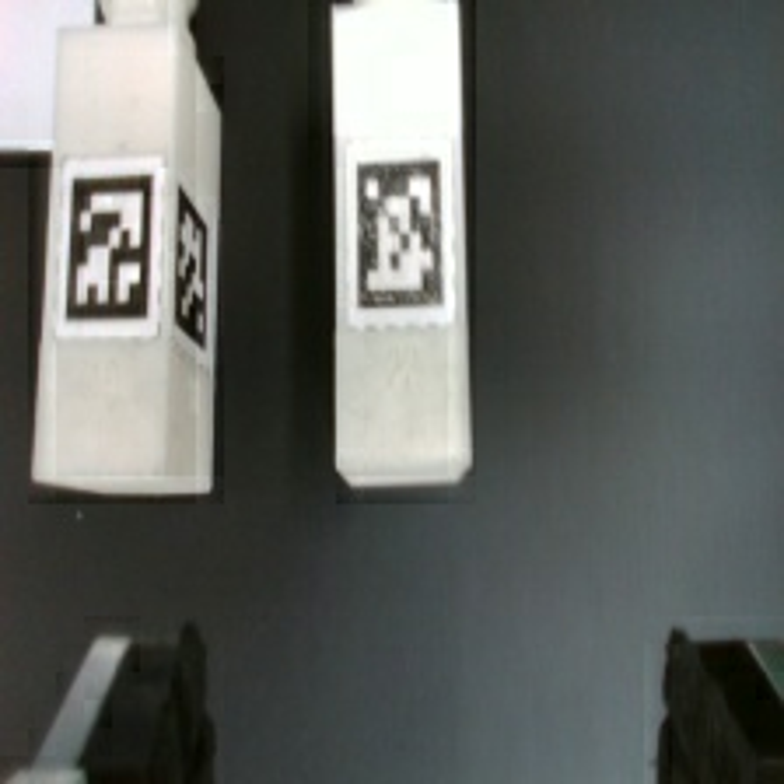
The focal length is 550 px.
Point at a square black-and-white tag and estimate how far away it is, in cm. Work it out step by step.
Pixel: (113, 211)
Edges: (59, 246), (157, 249)
Apparent span = sqrt((157 - 59)**2 + (249 - 246)**2) = 98 px
Real span ~ 2.3 cm
Distance from the camera = focal length * real span / apparent span = 550 * 2.3 / 98 = 12.9 cm
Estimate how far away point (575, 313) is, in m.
0.16
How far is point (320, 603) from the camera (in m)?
0.15
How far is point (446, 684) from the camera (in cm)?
14.6
